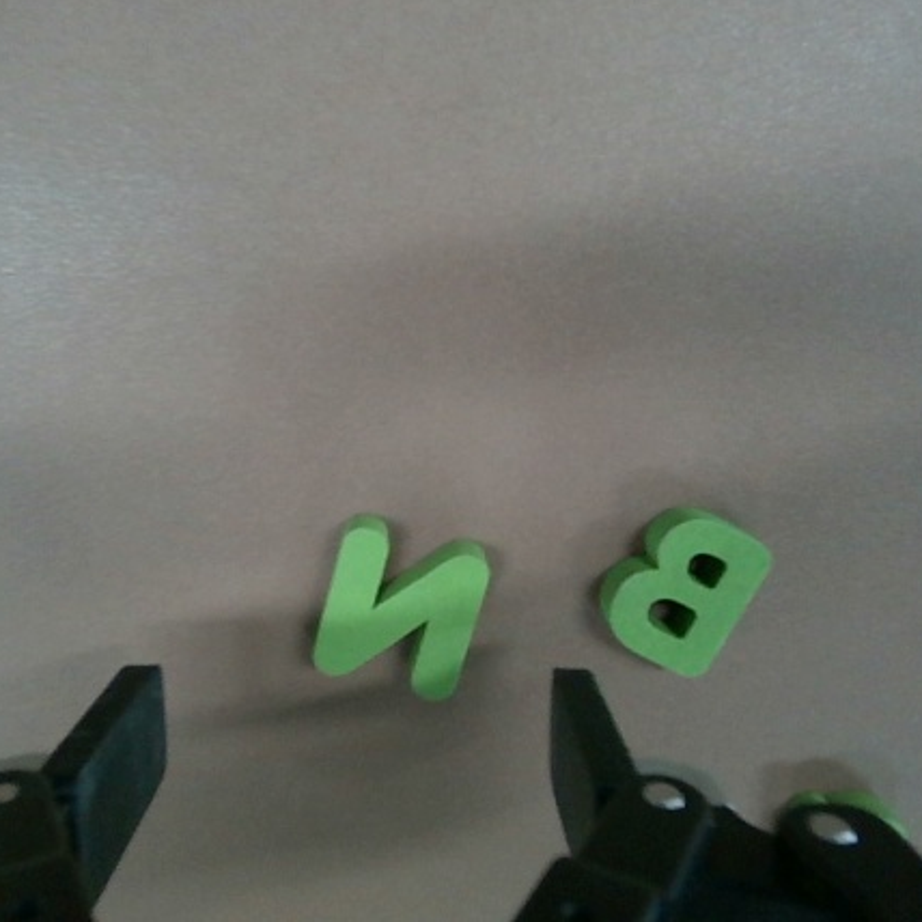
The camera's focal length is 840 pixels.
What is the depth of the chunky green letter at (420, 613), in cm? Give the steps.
Real span ~ 3.0 cm
Endpoints: (331, 589), (474, 628)
Span in the image = sqrt((474 - 331)**2 + (628 - 589)**2) = 148 px
Distance from the camera = focal length * real span / span in the image = 840 * 3.0 / 148 = 17.0 cm
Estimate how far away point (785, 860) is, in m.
0.100
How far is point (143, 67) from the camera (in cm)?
15.4
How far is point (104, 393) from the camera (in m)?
0.165
